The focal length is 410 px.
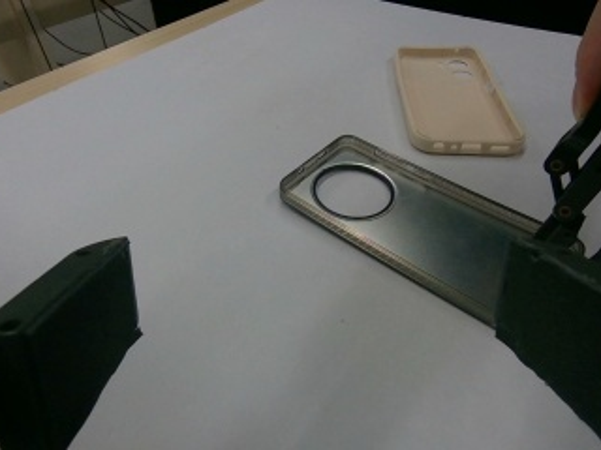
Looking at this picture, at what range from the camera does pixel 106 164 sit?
298 mm

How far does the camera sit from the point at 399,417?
0.172 metres

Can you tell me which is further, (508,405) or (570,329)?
(508,405)

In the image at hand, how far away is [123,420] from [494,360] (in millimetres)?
168

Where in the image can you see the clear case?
[412, 216]

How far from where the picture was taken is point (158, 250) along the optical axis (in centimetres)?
23.7

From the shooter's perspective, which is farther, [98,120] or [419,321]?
[98,120]

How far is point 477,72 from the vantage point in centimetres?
39.1

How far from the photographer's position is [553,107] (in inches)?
13.83

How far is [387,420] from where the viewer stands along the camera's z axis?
17.1 cm

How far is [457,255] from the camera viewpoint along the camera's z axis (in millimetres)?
237

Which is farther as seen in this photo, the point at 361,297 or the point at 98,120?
the point at 98,120

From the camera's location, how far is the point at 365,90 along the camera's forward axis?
0.375m

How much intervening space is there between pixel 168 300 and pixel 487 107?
298mm

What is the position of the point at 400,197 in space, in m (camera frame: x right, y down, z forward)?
(0.066, -0.018, 0.272)

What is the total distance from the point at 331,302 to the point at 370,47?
333mm

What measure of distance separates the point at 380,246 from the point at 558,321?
162mm

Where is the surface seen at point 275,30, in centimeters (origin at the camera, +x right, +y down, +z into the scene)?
(-3.1, -23.2, 48.5)
